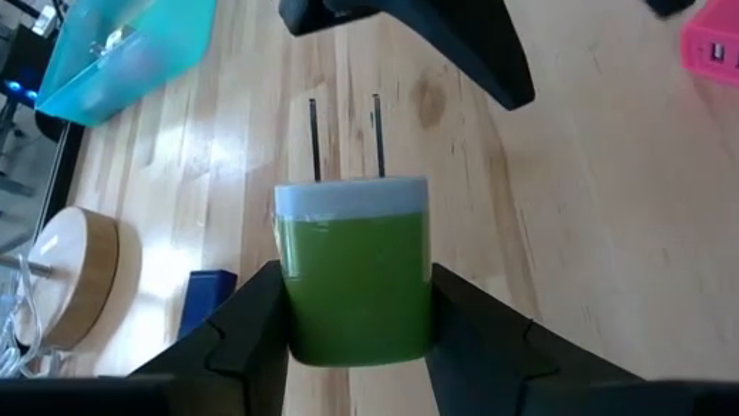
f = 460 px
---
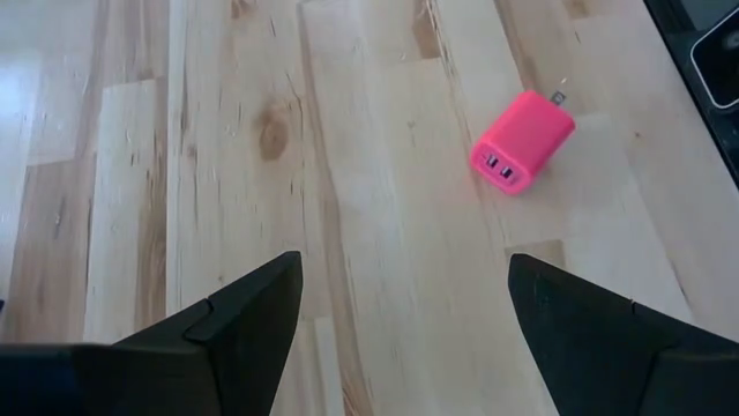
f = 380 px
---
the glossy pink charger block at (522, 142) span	5.0cm
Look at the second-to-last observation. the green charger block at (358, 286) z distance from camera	8.2cm
